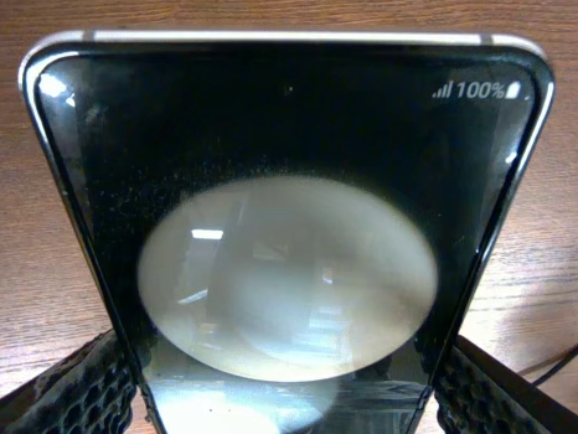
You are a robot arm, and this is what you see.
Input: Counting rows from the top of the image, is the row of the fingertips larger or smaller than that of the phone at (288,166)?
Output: The row number is larger for the fingertips.
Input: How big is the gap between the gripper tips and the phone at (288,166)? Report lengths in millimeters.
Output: I'd put it at 52 mm.
